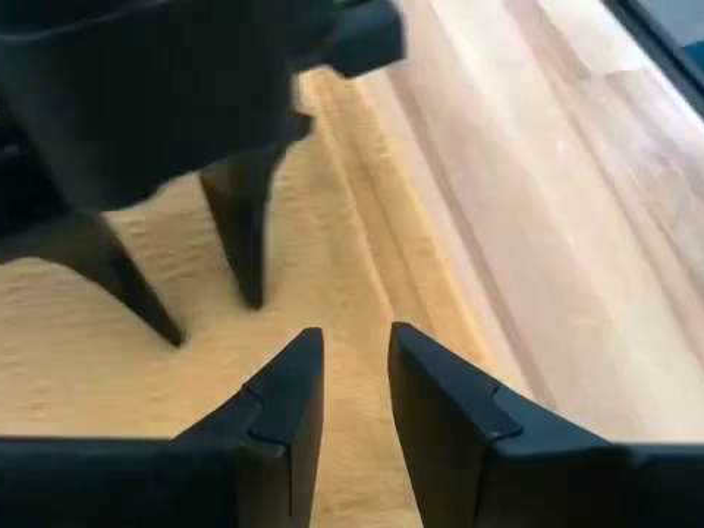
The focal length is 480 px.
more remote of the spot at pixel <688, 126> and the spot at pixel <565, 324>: the spot at pixel <688, 126>
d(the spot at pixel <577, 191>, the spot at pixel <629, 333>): 0.075 m
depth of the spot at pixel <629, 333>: 0.204 m
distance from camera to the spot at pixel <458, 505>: 0.070 m
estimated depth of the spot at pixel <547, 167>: 0.249 m
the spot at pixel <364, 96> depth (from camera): 0.266 m
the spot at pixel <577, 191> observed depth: 0.241 m
